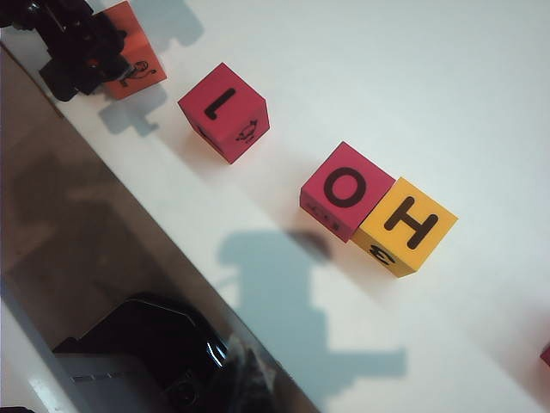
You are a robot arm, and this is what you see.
Operator: In which lateral direction, left or right, does the yellow block at <407, 224> sit relative to the gripper? Answer in a sentence.
Robot: The answer is right.
Operator: Camera-to-yellow block at <407, 224> range? Tell me briefly.
Robot: Estimated at 278 millimeters.
